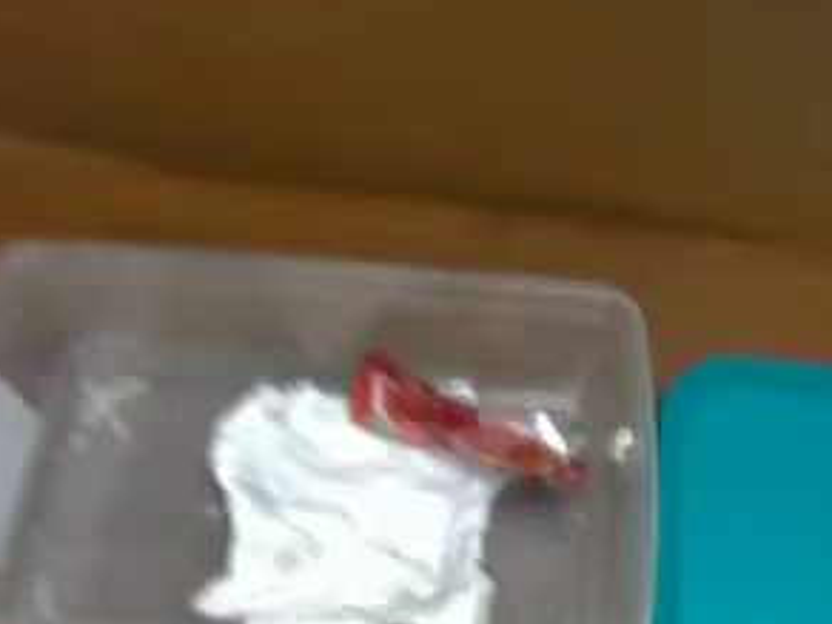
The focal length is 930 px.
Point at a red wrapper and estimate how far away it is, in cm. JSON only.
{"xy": [406, 408], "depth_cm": 49.6}
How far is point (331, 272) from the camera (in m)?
0.451
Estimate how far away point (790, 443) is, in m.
0.550
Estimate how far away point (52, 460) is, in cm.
49.0
